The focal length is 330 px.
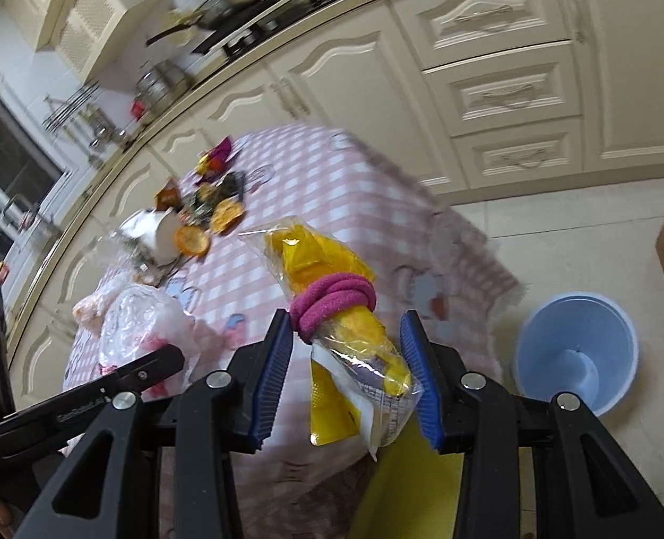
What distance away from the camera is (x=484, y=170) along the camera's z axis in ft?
2.98

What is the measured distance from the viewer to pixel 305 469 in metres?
0.17

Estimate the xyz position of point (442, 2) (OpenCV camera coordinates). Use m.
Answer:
(0.245, -0.591, 0.521)

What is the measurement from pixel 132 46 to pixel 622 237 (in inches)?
99.09

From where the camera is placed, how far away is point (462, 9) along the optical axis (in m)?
0.52

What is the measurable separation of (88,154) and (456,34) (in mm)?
1948

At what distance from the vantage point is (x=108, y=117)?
1.51m

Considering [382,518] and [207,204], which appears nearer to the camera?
[382,518]

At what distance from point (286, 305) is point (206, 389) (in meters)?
0.13

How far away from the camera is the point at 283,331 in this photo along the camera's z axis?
0.11 m

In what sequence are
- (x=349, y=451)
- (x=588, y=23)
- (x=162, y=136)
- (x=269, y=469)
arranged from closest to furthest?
(x=269, y=469) → (x=349, y=451) → (x=588, y=23) → (x=162, y=136)

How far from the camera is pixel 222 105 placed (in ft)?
3.20

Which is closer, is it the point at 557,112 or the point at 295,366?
the point at 295,366

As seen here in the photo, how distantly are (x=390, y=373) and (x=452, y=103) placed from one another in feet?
2.81

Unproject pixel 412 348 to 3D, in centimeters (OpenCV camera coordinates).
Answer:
(2.6, 2.6, 10.3)

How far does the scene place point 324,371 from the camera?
121 mm

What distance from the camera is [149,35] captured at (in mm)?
1283

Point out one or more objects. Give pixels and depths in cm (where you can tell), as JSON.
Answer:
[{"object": "gas stove", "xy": [291, 11], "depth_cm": 83.0}, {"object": "blue bin", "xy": [576, 350], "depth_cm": 59.5}, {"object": "yellow snack packet", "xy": [345, 335], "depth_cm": 11.3}, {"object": "pink hair tie", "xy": [333, 303]}]
